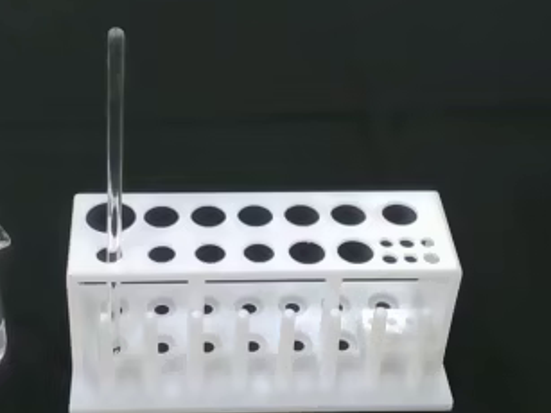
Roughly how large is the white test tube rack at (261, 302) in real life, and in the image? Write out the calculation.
Physical size ≈ 22.7 cm
Opposite edges: (69, 304), (455, 302)
Size in the image = √((455 − 69)² + (304 − 302)²) = 386 px
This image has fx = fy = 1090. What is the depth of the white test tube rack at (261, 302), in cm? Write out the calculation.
Distance from the camera = focal length × physical size ÷ size in the image = 1090 × 22.7 ÷ 386 = 64.1 cm
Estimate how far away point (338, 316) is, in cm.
64.4
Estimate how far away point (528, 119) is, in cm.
89.5
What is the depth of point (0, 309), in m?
0.671
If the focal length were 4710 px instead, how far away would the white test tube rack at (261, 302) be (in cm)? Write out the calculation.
Distance from the camera = focal length × physical size ÷ size in the image = 4710 × 22.7 ÷ 386 = 277.0 cm
